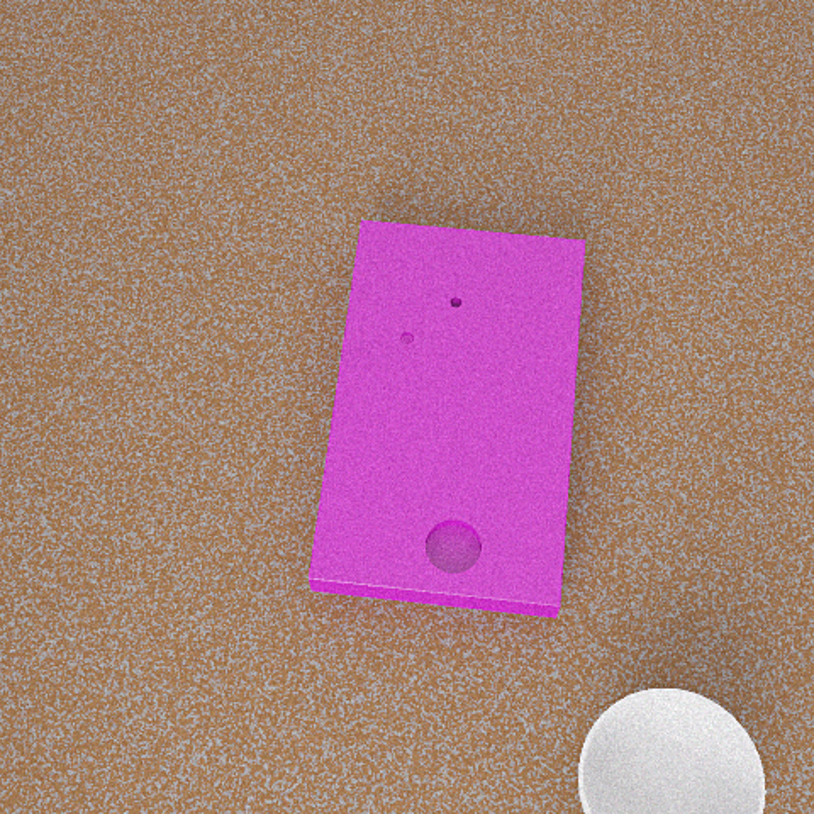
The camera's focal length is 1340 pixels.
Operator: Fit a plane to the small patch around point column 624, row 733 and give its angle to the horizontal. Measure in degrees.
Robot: 53 degrees
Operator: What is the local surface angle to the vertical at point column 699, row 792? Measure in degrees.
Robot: 90 degrees
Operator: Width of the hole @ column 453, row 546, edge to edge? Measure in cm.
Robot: 2.8 cm
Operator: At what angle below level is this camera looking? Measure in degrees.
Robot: 66 degrees
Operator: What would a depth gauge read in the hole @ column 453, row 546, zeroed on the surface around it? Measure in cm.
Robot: 0.9 cm
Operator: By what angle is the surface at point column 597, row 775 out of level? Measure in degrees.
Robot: 54 degrees
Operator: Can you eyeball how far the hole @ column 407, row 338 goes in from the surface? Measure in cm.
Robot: 0.3 cm
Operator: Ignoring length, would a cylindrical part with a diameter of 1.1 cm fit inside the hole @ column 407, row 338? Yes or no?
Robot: no
